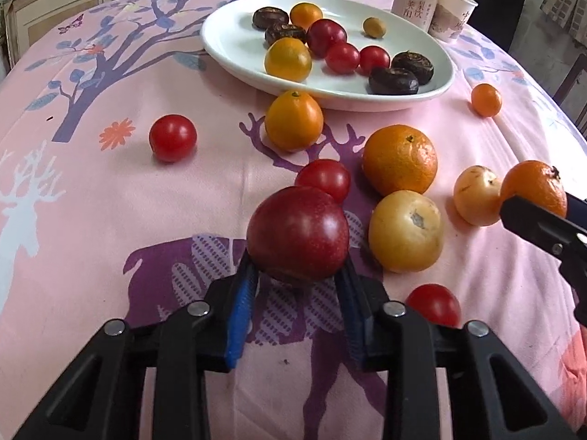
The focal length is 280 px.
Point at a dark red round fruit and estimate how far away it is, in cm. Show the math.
Position in the image: (297, 232)
Edge pixels: (248, 224), (349, 241)
Apparent span = √((349 − 248)² + (241 − 224)²) = 102 px
Actual span ≈ 3.8 cm
Depth = focal length × actual span / apparent span = 280 × 3.8 / 102 = 10.4 cm
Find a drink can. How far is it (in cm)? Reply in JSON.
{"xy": [415, 1], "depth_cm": 31.5}
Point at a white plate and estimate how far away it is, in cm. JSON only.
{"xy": [225, 35], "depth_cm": 25.4}
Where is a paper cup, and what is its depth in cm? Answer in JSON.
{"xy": [453, 11], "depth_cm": 31.9}
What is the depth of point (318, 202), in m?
0.103
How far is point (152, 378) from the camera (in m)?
0.097
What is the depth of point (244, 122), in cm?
19.8
